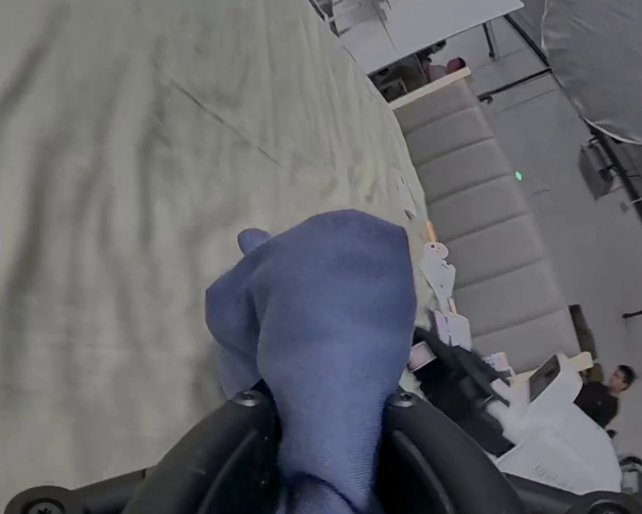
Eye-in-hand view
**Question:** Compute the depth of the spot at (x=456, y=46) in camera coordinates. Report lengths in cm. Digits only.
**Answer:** 758.7

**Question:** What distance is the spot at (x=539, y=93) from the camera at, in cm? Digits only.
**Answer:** 658.7

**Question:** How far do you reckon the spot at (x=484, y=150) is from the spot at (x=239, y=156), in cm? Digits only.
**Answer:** 105.8

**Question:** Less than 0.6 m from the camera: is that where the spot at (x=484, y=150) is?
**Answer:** no

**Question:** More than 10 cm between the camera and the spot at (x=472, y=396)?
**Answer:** yes

